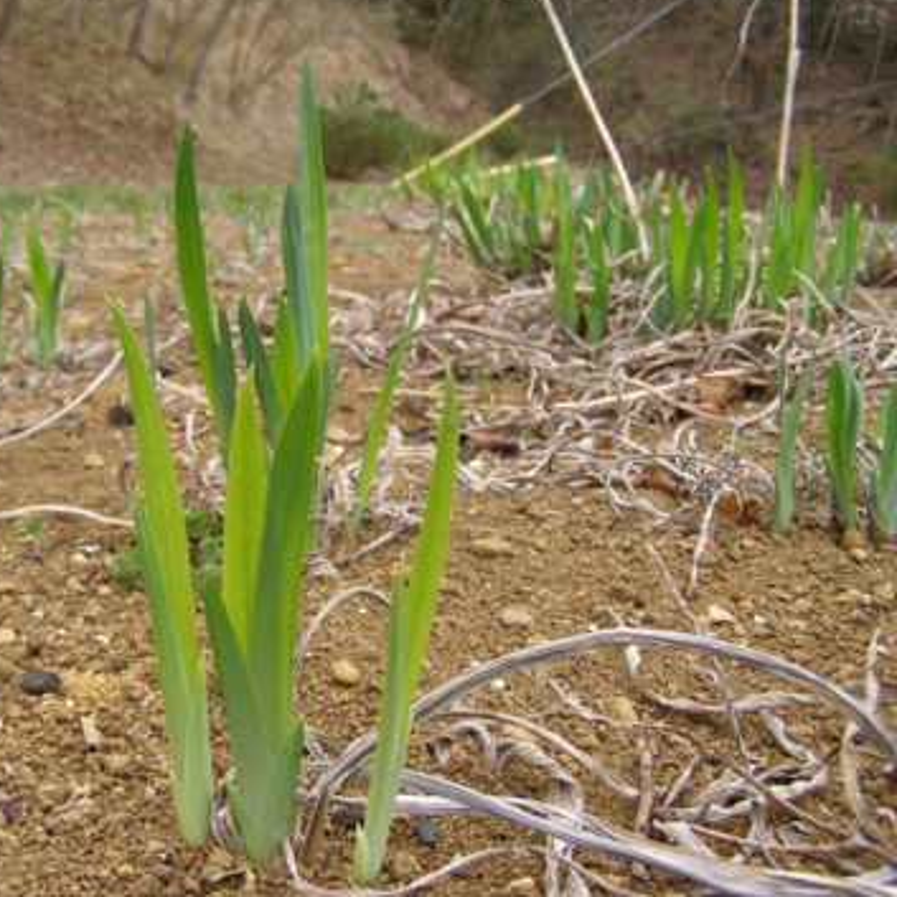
<question>In the real world, how long is the young plant shoot near (171, 598)? Use m. Number only.</question>
<answer>0.199</answer>
